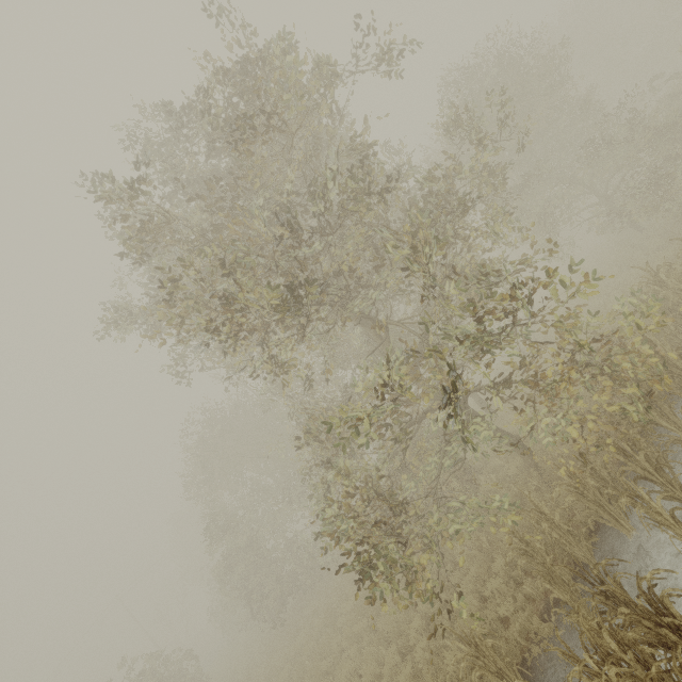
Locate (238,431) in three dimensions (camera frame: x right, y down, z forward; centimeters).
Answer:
(-647, 566, 2145)

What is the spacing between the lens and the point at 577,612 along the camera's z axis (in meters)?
4.81

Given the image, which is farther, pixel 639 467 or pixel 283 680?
pixel 283 680

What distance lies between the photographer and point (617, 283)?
589 inches

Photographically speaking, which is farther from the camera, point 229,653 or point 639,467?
point 229,653

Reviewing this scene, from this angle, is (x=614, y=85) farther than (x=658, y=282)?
Yes

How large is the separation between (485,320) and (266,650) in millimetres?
21716

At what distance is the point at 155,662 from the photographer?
1925cm

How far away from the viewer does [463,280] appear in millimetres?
9531

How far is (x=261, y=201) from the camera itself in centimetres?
623

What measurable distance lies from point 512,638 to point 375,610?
6208 mm

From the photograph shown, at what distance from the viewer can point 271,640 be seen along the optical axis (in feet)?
60.2

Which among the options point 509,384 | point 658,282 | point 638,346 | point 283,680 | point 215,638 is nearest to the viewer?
point 638,346

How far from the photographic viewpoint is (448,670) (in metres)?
7.07

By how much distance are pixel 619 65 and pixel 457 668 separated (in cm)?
3460

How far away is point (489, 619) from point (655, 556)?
10.9 feet

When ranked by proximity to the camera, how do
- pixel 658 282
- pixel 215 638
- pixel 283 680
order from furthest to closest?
pixel 215 638 → pixel 283 680 → pixel 658 282

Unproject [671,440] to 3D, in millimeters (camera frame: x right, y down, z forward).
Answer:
(6235, 1878, 6426)

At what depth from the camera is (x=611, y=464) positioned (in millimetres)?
7797

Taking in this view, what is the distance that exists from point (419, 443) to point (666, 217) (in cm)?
1406

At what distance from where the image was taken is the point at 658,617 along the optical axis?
12.4ft

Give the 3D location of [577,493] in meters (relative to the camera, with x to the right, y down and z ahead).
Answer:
(4.39, 2.85, 6.35)
